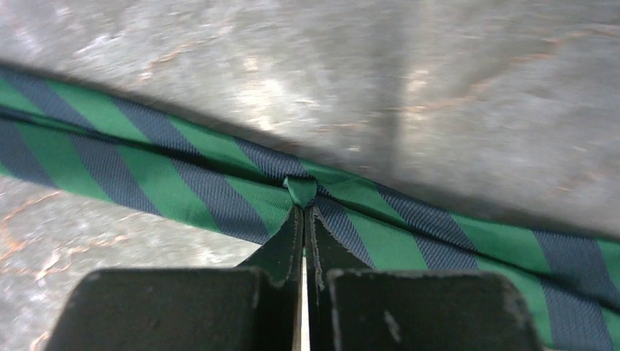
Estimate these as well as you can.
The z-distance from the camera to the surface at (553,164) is five inches.
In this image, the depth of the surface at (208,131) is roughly six inches.
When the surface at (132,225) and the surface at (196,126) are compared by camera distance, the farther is the surface at (132,225).
